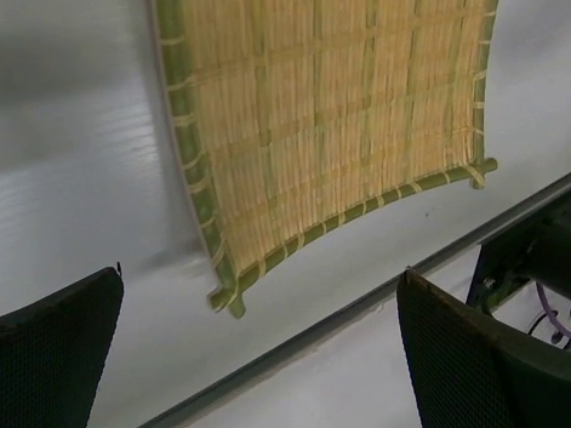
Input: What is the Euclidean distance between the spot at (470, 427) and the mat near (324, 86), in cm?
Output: about 18.0 centimetres
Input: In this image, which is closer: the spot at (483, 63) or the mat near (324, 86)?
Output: the mat near (324, 86)
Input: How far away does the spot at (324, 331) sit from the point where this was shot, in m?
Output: about 0.339 metres
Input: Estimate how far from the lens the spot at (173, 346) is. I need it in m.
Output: about 0.257 metres
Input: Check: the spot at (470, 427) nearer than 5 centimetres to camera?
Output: no
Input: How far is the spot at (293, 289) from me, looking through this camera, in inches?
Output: about 11.8 inches
